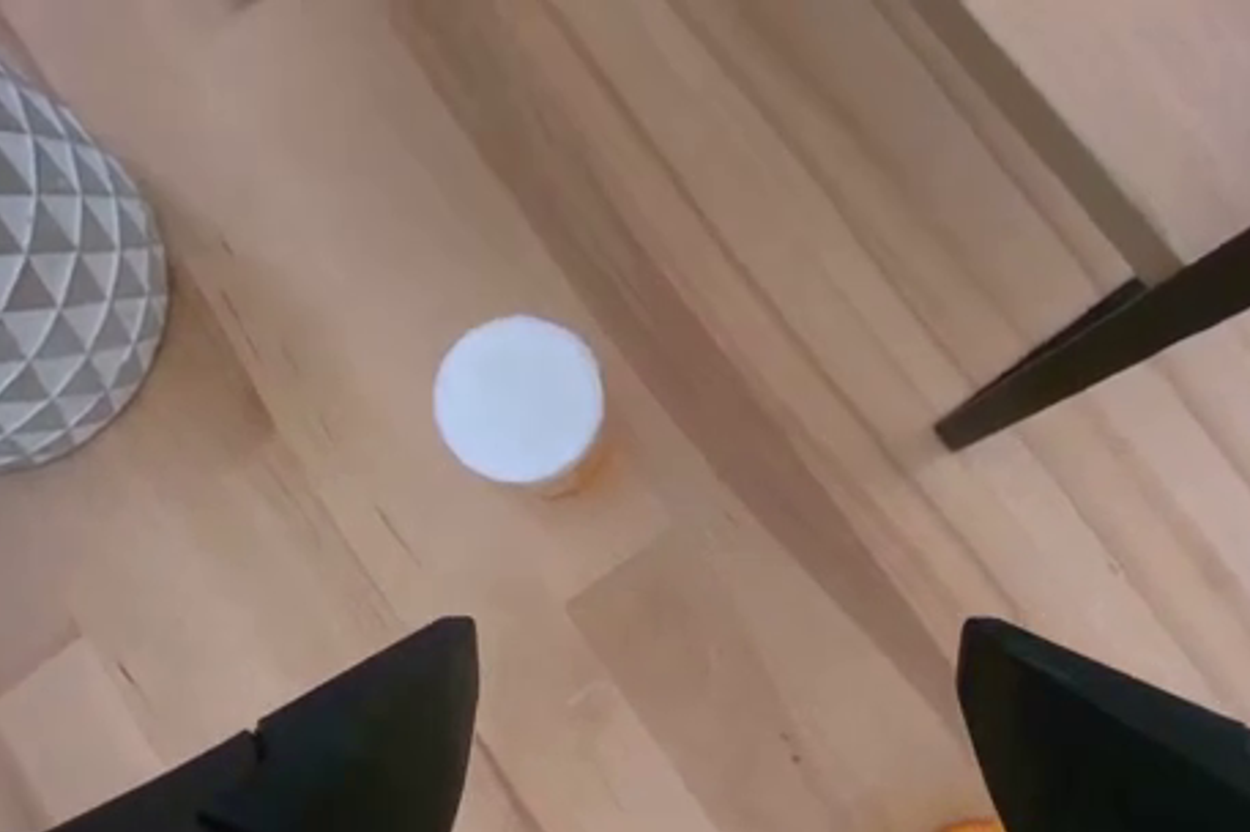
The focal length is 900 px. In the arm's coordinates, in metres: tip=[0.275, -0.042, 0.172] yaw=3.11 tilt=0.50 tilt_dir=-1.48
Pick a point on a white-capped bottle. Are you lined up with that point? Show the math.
White-capped bottle: at (521, 398)
Spot straight below the gripper: (711, 633)
Error right in the image ≈ -0.051 m
Error up in the image ≈ 0.061 m
Image right, in the arm's axes = (cos(yaw), sin(yaw)) = (cos(3.11), sin(3.11)) = (-1.000, 0.032)
Image up, in the arm's axes = (-sin(yaw), cos(yaw)) = (-0.032, -1.000)
Move = error right × image right + error up × image up = -0.051 × (-1.000, 0.032) + 0.061 × (-0.032, -1.000) = (0.049, -0.063) m
New position = tip + move = (0.275, -0.042) + (0.049, -0.063) = (0.324, -0.105) m
Length of the move = √(0.049² + (-0.063)²) = 0.080 m
Lined up (within 0.02 m)? 0.080 ≥ 0.02, so no
